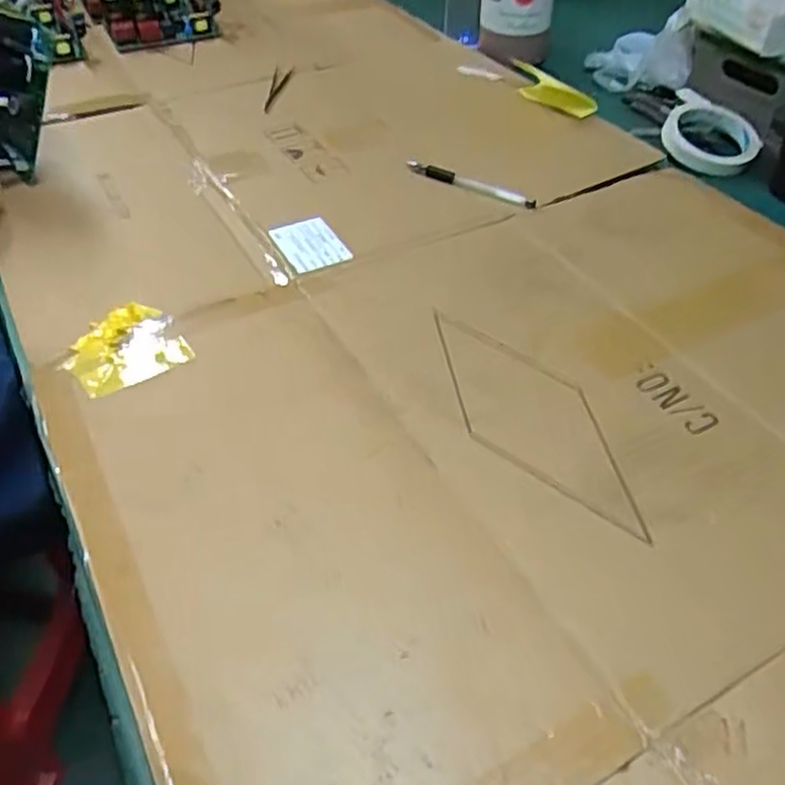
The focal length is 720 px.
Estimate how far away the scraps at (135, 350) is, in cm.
51.1
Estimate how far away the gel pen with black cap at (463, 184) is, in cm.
69.1
